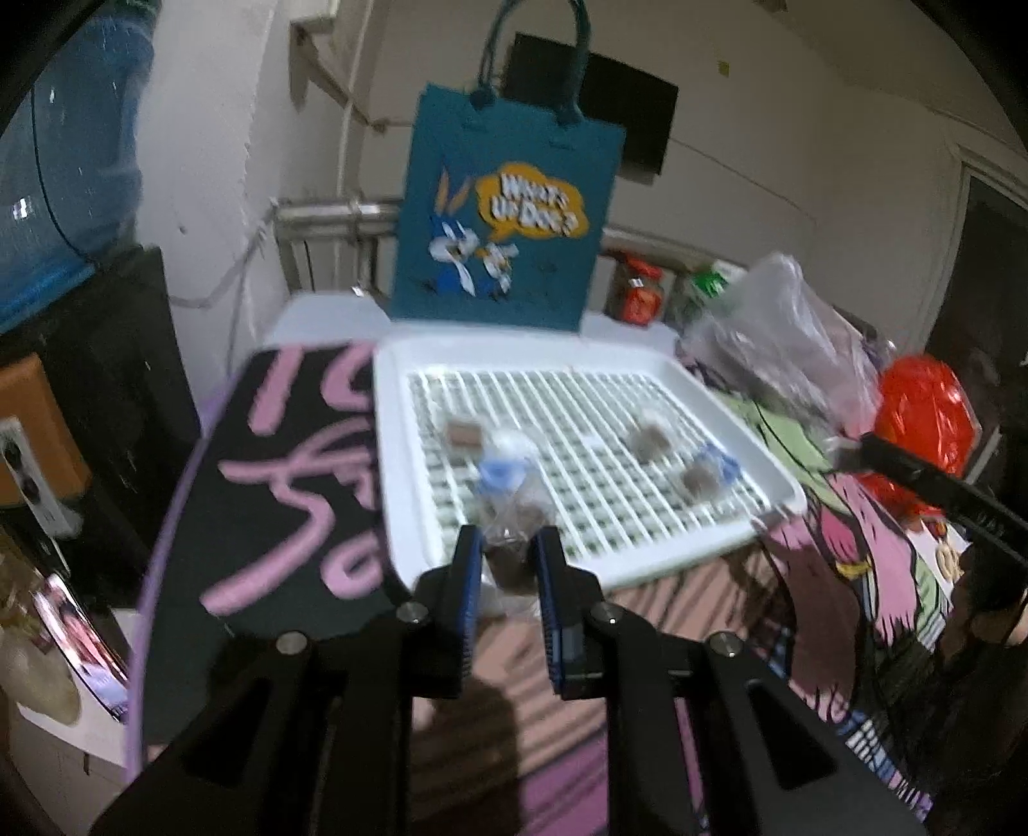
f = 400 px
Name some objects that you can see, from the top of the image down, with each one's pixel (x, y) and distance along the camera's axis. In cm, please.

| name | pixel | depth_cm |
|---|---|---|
| teal tote bag | [503, 215] | 42.6 |
| red lid jar | [635, 295] | 56.5 |
| clear plastic bag | [768, 332] | 43.9 |
| white tray | [620, 520] | 24.1 |
| clear plastic bag | [518, 555] | 10.8 |

